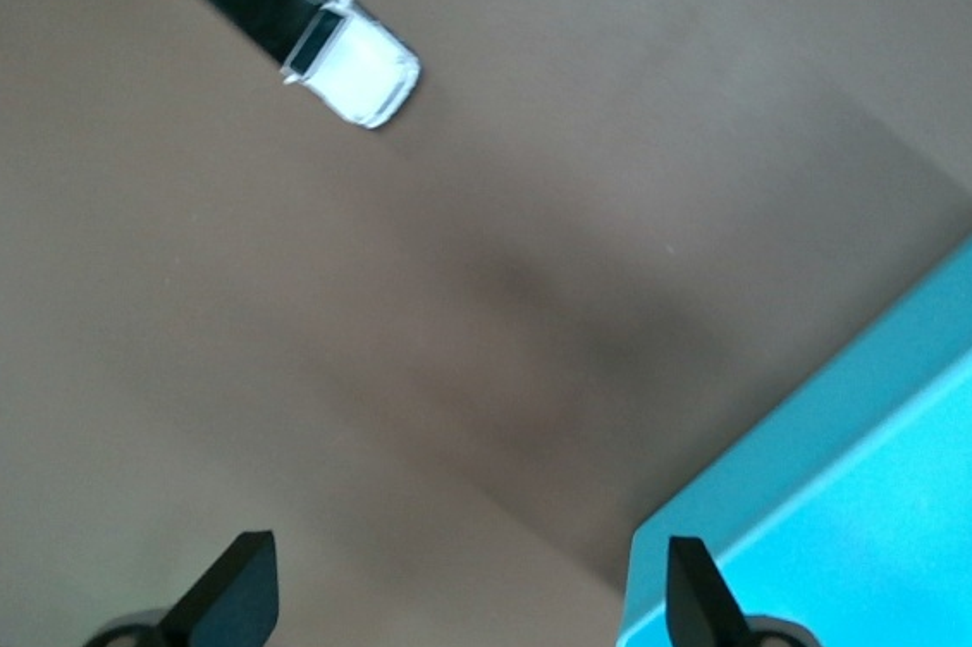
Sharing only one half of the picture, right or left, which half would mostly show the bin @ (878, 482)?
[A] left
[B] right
B
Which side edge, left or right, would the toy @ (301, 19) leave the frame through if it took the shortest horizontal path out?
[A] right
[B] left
B
